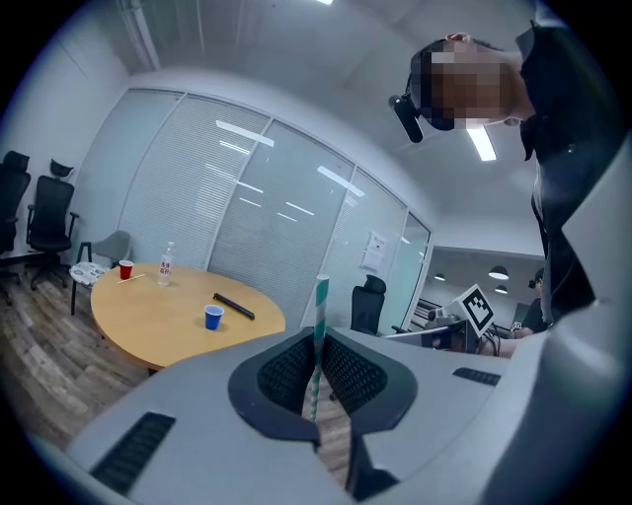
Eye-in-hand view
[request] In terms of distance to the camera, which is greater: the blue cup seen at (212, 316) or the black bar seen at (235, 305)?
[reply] black bar
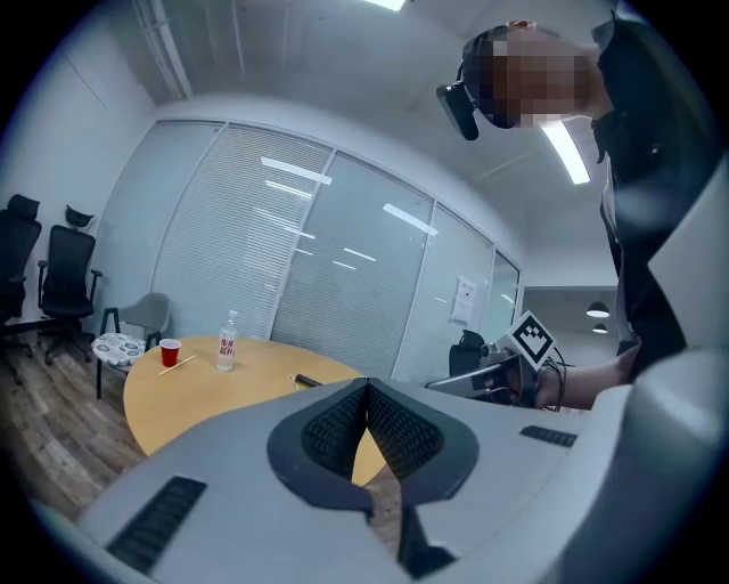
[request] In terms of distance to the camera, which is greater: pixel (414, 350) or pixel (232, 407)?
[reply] pixel (414, 350)
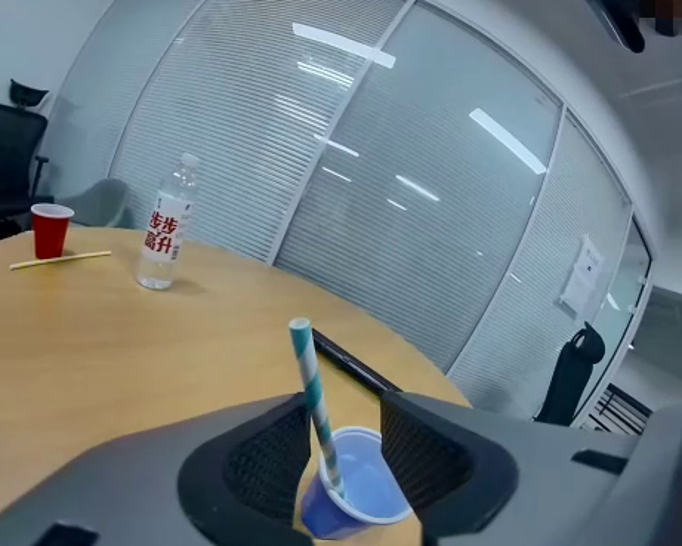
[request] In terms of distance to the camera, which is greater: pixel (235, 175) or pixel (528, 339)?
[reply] pixel (528, 339)
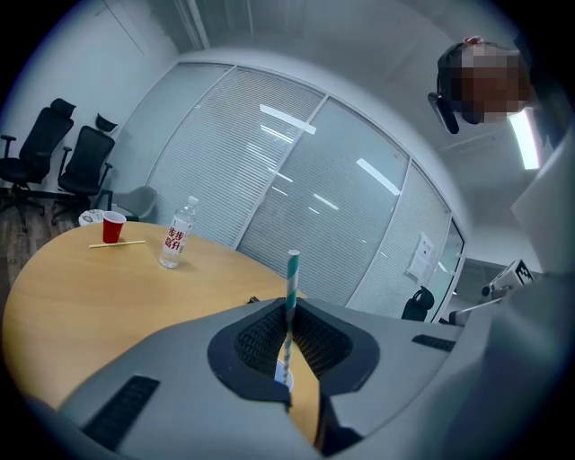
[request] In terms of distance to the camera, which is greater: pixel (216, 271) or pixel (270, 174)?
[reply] pixel (270, 174)
